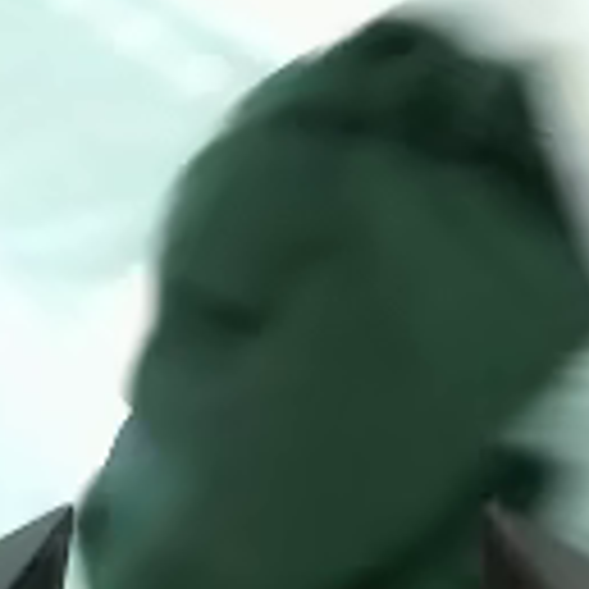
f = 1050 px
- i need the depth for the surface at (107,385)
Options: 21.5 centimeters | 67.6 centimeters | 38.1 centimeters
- 38.1 centimeters
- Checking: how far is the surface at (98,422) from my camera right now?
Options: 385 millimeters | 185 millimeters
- 385 millimeters
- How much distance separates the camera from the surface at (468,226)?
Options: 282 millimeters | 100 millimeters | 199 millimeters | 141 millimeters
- 282 millimeters
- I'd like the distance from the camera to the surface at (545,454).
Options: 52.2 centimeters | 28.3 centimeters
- 28.3 centimeters
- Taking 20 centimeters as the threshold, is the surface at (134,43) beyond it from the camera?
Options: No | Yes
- Yes
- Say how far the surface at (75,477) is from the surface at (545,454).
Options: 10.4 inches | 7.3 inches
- 7.3 inches
